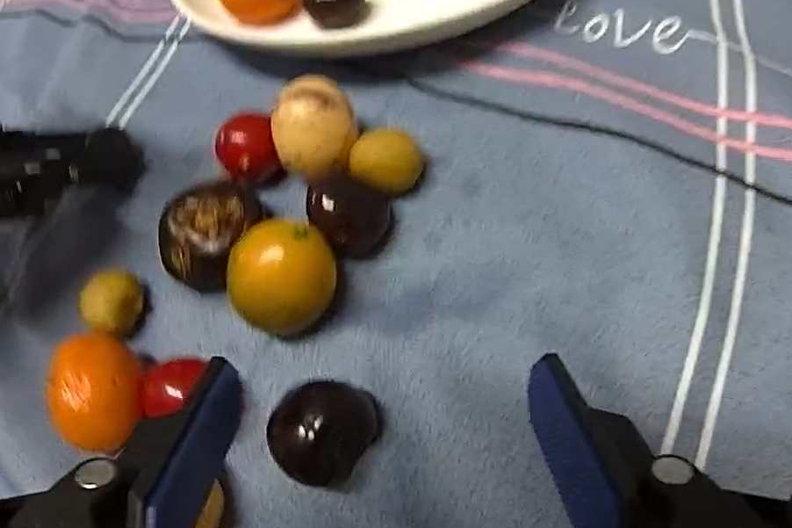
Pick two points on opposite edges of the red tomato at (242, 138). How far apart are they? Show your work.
Real size ≈ 2.9 cm
Edges: (237, 114), (253, 181)
Size in pixels = √((253 - 237)² + (181 - 114)²) = 69 px
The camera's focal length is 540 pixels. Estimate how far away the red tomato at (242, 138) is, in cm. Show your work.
Distance = focal length · real size / size in pixels = 540 · 2.9 / 69 = 22.7 cm
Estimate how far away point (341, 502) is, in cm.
15.9
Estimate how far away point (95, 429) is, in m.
0.16
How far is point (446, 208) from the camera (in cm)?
20.5
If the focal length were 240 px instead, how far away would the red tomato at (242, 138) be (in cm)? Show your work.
Distance = focal length · real size / size in pixels = 240 · 2.9 / 69 = 10.1 cm
